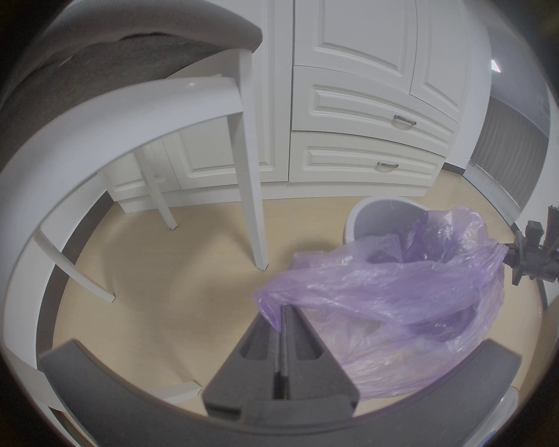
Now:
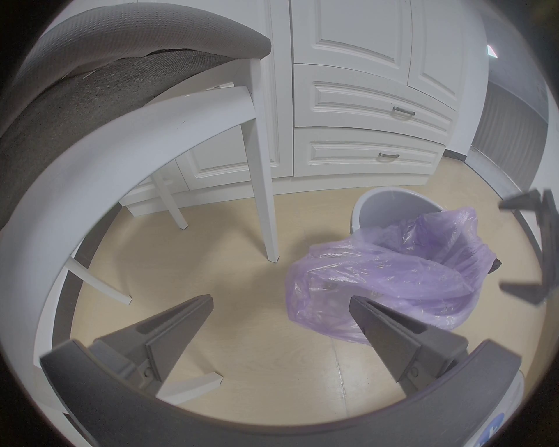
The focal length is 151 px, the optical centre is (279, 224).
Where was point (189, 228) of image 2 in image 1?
[178, 229]
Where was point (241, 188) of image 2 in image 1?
[234, 191]
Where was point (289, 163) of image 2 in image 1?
[284, 168]
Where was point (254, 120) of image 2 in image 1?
[241, 114]
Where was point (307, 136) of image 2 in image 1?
[305, 141]
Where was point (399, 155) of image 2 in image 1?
[398, 165]
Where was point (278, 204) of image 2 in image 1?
[271, 209]
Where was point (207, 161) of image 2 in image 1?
[200, 160]
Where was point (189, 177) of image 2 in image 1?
[181, 176]
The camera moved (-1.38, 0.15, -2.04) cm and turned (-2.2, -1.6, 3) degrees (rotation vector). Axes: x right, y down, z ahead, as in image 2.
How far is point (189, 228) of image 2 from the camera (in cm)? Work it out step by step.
Match in image 1: (178, 229)
Lens distortion: too large to triangulate
Estimated depth ≈ 51.4 cm
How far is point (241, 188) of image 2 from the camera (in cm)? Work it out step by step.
Match in image 1: (234, 191)
Lens distortion: small
Corrected for the turn = (234, 191) rotated by (2.2, 1.6, -3) degrees = (236, 187)
Parallax in x = 236 − 241 = -5 px, too small to triangulate
Estimated depth ≈ 56.5 cm
